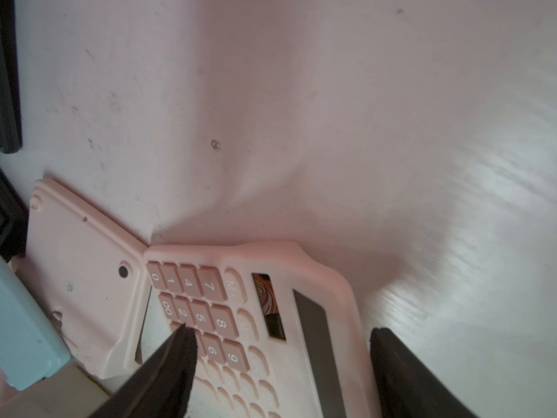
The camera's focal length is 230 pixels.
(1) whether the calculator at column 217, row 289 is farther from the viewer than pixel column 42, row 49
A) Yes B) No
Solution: B)
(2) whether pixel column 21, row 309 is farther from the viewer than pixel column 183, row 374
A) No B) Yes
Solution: B)
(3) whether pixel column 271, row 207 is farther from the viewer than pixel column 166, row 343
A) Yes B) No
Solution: A)
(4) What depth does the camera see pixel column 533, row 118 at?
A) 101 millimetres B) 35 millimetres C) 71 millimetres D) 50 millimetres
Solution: C)
